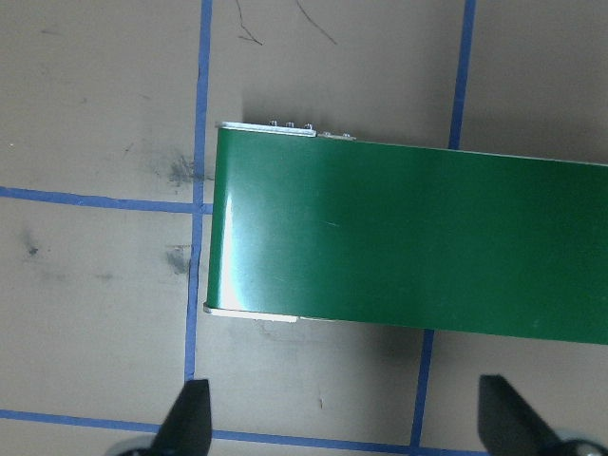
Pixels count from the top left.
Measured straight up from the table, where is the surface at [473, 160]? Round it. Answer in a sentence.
Its height is 0.07 m.

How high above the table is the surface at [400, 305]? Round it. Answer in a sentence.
It's 0.07 m up.

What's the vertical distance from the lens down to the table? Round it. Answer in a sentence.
The camera is at 0.43 m.

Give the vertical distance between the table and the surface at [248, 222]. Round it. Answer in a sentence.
It's 0.07 m up.

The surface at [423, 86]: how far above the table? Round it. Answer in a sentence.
Its height is 0.00 m.

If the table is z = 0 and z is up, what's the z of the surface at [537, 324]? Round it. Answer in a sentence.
Its height is 0.07 m.

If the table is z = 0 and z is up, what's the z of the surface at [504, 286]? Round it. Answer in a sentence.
It's 0.07 m up.

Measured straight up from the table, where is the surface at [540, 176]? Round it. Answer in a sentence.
Its height is 0.07 m.

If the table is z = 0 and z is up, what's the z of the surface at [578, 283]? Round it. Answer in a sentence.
It's 0.07 m up.

